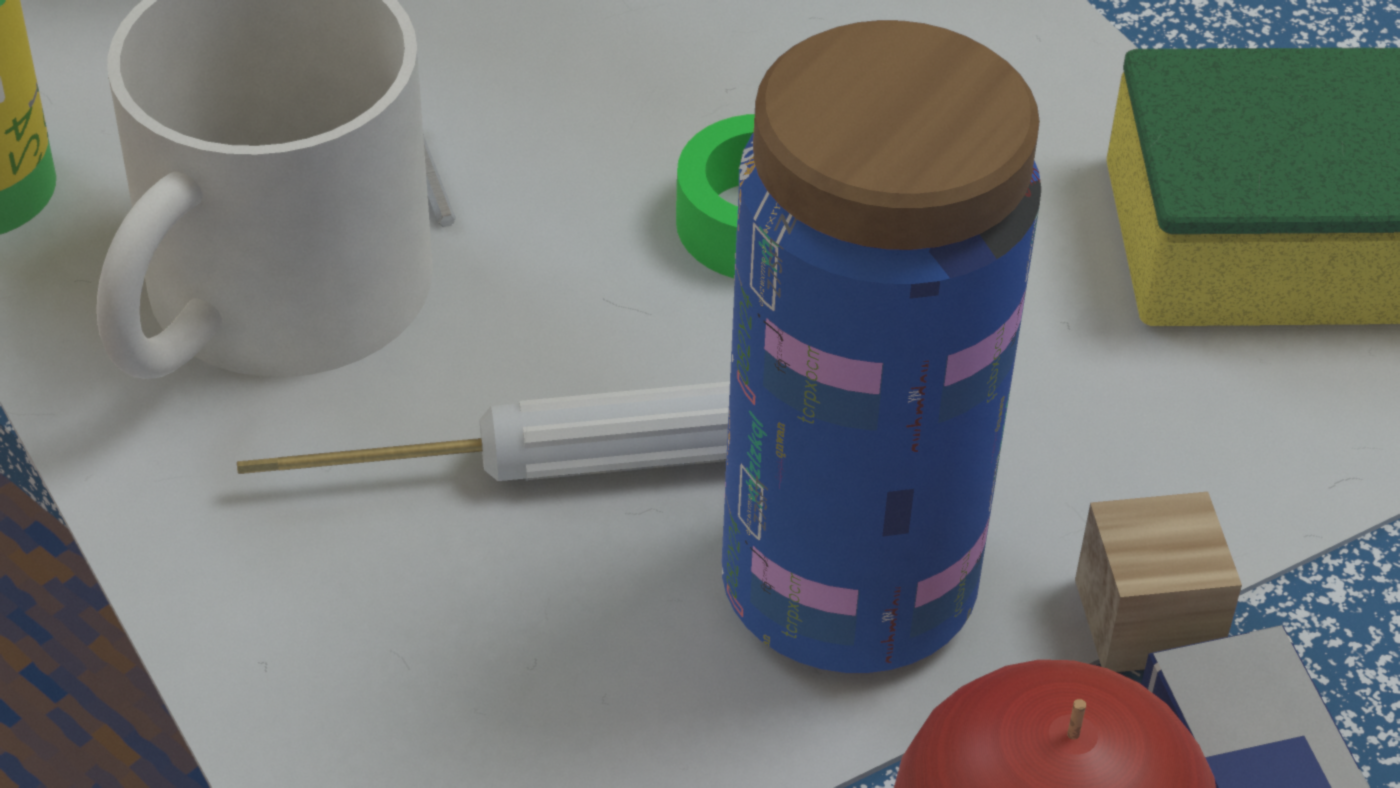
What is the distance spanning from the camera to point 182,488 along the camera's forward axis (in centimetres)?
65.2

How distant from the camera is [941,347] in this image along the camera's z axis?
1.753 ft

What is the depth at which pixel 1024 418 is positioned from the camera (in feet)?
2.215

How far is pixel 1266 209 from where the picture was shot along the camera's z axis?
672 mm

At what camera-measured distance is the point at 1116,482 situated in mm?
661

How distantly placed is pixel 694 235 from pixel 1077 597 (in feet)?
0.488

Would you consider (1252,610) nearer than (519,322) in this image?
Yes

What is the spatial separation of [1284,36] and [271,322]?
321 mm

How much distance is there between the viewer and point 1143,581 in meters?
0.602

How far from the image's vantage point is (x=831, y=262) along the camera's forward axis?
520 mm

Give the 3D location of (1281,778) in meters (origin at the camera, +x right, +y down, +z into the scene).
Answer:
(0.127, 0.084, 0.574)

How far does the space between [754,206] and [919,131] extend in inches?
1.46

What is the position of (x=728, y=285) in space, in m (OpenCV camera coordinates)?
(0.008, -0.029, 0.706)

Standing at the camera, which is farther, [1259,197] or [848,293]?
[1259,197]

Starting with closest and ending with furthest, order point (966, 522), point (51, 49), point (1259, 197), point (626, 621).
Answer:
point (966, 522)
point (626, 621)
point (1259, 197)
point (51, 49)

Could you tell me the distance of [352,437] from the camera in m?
0.665

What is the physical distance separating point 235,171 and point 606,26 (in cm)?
18.2
